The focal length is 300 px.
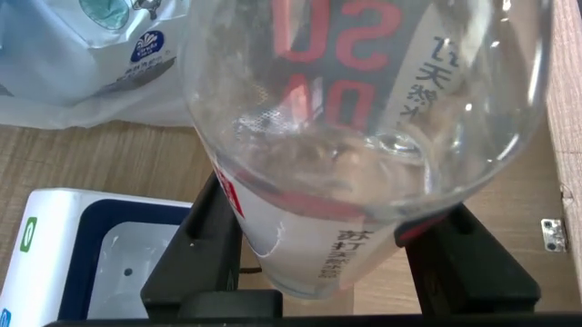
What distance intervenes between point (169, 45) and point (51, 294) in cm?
14.2

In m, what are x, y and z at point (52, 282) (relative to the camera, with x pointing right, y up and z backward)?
(-0.121, -0.061, -0.148)

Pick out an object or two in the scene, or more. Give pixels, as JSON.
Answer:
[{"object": "scanner", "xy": [91, 262]}, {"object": "bottle", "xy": [364, 135]}]

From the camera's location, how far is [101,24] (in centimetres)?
12.9

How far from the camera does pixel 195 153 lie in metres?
0.26

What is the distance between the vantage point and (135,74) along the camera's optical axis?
0.16 meters

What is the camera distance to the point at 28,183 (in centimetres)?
17.9

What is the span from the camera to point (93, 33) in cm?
12.8

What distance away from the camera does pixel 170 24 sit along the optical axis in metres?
0.15

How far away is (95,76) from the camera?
0.455 feet

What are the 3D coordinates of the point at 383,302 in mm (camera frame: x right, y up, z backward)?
(105, -161, -338)

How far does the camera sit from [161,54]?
16.3 cm
